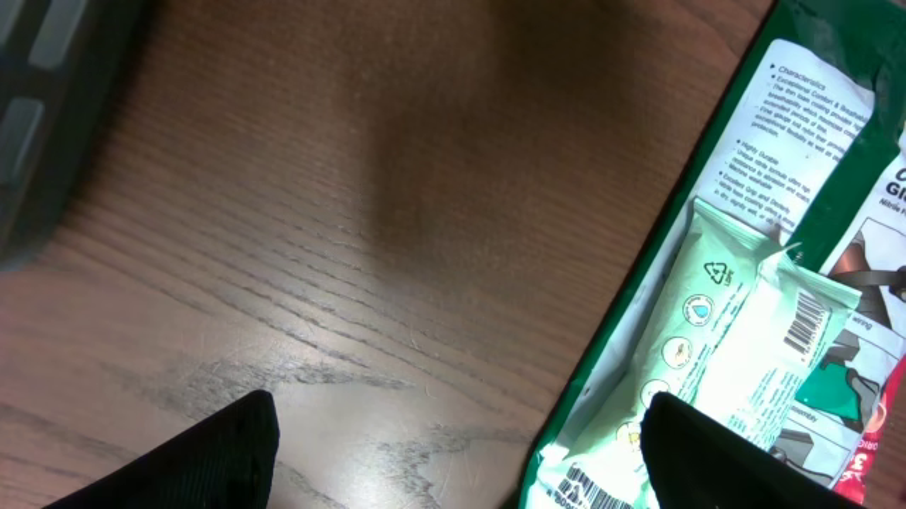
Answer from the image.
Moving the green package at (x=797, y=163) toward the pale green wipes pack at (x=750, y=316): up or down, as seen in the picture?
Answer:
down
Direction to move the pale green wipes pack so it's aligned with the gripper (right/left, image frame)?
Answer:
left
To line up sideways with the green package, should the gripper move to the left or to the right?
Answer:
right
